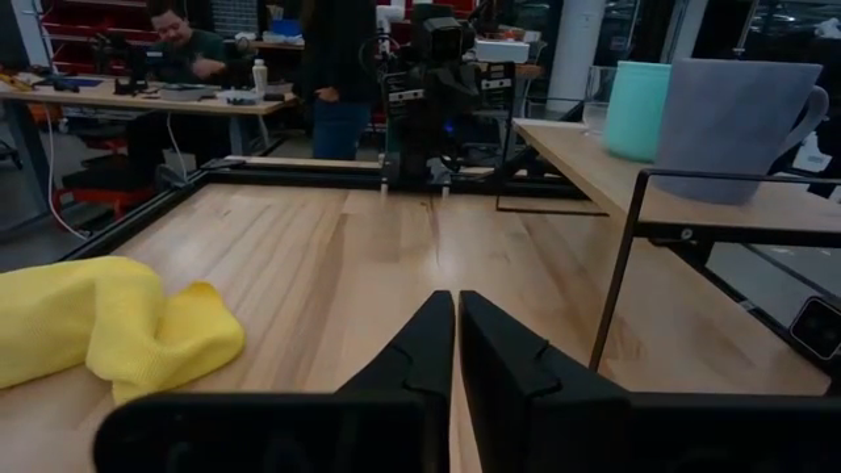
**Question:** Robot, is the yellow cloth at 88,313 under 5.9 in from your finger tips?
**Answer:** No.

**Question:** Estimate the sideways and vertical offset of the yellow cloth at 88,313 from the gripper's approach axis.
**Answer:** Left: 10.7 in and down: 4.3 in.

